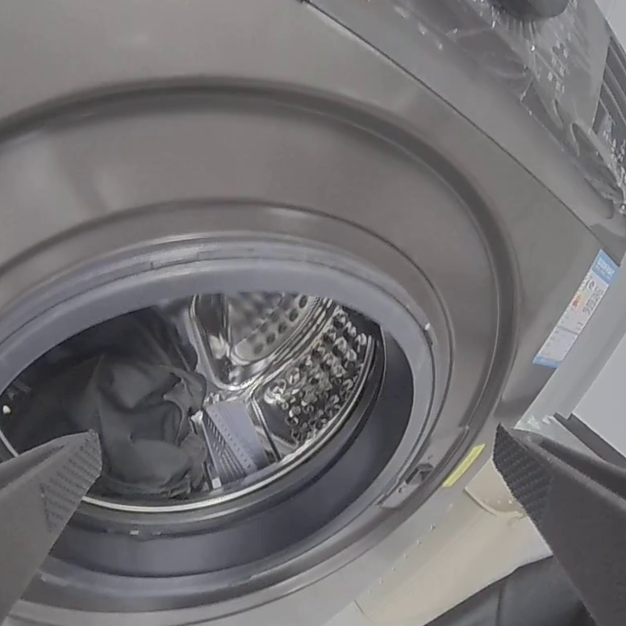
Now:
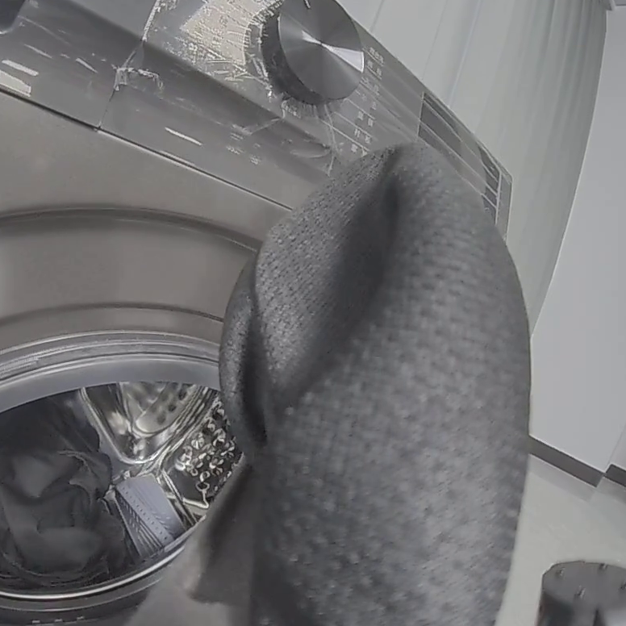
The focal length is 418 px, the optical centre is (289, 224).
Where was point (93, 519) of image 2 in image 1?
[181, 437]
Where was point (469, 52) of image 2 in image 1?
[611, 19]
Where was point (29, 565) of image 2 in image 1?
[114, 474]
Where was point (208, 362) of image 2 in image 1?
[367, 285]
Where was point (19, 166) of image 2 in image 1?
[216, 30]
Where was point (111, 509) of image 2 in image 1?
[197, 430]
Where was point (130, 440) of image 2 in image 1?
[226, 365]
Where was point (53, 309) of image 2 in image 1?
[220, 200]
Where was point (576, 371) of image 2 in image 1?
out of view
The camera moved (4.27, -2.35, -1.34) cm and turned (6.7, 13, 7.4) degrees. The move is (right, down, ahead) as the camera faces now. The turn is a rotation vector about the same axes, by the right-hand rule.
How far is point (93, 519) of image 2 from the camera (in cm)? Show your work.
Same point in image 1: (181, 437)
Lens distortion: too large to triangulate
Depth ≈ 40.4 cm
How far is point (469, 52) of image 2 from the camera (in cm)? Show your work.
Same point in image 1: (611, 19)
Lens distortion: too large to triangulate
Depth ≈ 121.8 cm
